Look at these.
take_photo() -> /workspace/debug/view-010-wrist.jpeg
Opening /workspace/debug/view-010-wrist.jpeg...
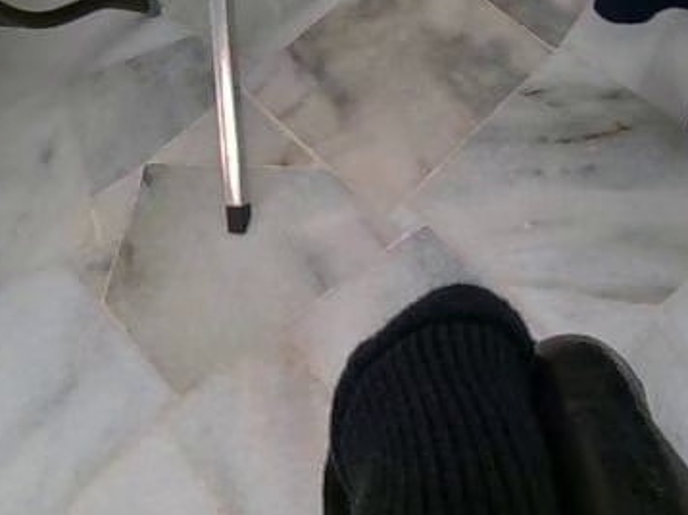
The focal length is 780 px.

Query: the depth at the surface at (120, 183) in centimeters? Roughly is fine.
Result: 98
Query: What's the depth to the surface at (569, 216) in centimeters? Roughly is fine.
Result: 84
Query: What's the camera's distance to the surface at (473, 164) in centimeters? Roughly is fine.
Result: 90
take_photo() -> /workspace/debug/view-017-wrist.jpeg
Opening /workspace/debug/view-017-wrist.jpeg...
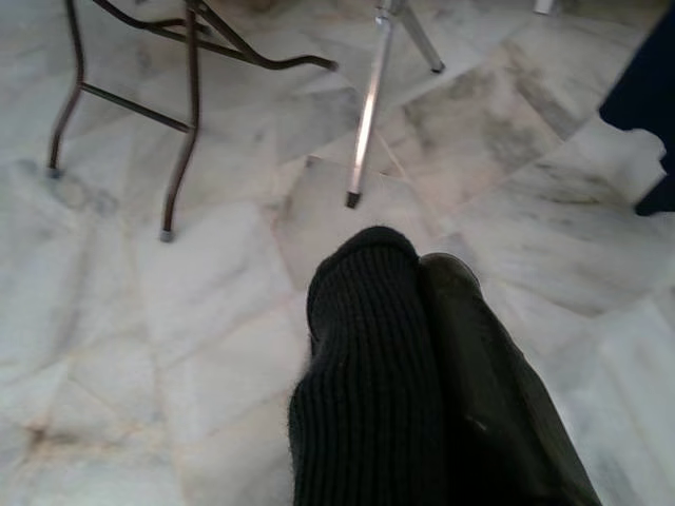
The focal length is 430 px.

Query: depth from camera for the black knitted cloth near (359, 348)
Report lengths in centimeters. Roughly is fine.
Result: 6
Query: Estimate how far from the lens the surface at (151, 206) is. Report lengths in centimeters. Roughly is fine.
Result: 93
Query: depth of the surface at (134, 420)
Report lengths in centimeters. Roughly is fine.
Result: 71
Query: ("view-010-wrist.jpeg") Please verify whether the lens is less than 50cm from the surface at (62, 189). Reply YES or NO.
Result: NO
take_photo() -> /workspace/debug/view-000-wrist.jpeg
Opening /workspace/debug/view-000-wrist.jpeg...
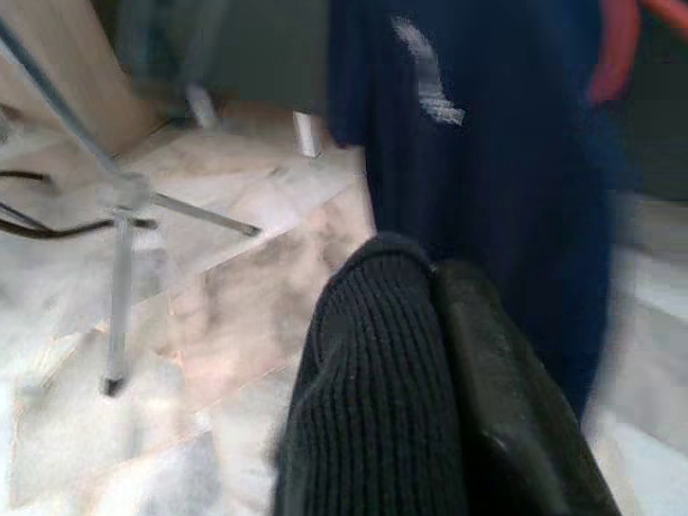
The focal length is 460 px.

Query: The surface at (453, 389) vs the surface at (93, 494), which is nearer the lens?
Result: surface at (453, 389)
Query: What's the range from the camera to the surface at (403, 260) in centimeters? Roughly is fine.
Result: 8
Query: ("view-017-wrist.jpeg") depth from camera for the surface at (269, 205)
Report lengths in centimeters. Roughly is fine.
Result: 89
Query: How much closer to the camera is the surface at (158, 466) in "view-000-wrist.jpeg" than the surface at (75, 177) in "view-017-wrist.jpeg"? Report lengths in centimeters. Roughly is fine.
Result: 25
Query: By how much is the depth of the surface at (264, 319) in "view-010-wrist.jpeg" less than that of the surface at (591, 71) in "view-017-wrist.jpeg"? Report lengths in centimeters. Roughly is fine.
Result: 13
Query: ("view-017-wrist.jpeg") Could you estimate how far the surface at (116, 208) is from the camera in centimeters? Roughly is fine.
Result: 94
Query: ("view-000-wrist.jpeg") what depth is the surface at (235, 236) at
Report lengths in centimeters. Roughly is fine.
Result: 109
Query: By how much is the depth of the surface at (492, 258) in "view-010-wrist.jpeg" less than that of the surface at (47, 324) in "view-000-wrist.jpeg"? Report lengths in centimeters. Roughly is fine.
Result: 14
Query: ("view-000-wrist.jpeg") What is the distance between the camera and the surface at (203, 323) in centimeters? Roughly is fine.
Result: 93
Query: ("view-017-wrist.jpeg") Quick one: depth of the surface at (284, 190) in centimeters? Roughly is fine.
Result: 90
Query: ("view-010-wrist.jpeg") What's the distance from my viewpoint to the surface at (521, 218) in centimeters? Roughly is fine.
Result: 85
